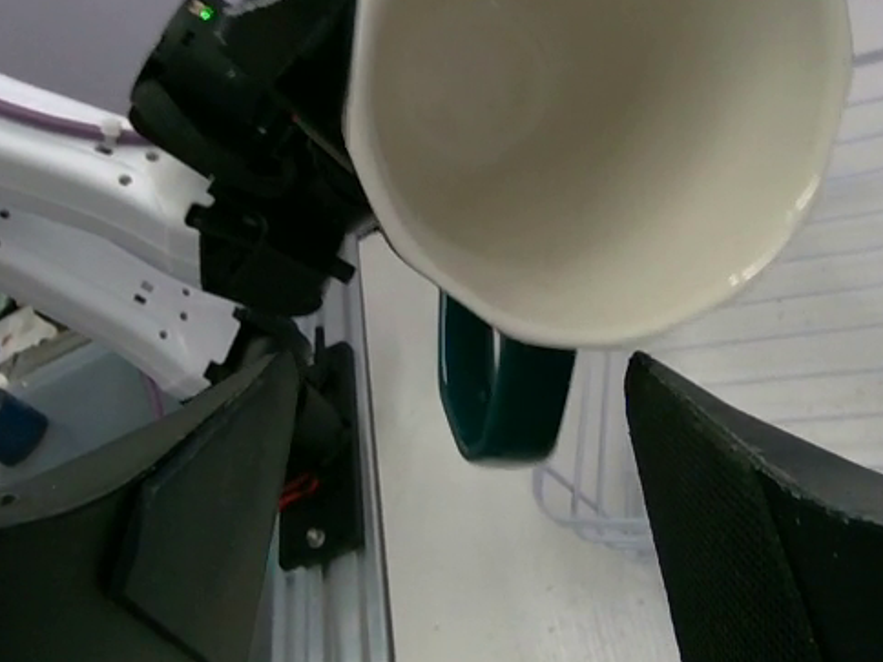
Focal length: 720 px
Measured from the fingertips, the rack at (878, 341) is 40.1 cm away.
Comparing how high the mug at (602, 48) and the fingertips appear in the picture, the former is higher.
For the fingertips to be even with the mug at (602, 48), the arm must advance 5.4 cm.
